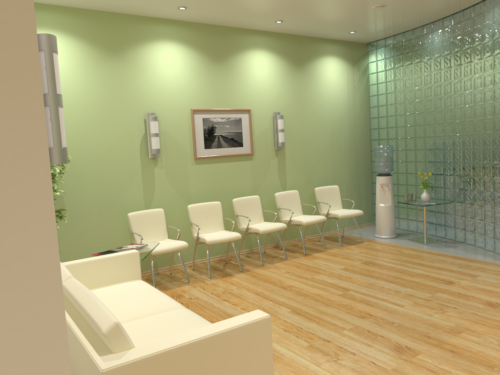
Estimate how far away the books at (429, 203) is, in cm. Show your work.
Edge pixels: (421, 204), (435, 203)
Real size ≈ 20.8 cm
Apparent size = sqrt((435 - 421)^2 + (204 - 203)^2) = 14 px
Focal length ≈ 430 px
Distance from the camera = focal length * real size / apparent size = 430 * 20.8 / 14 = 638.9 cm
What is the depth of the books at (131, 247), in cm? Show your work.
Edge pixels: (110, 249), (147, 246)
Real size ≈ 39.5 cm
Apparent size = sqrt((147 - 110)^2 + (249 - 246)^2) = 37 px
Distance from the camera = focal length * real size / apparent size = 430 * 39.5 / 37 = 459.1 cm
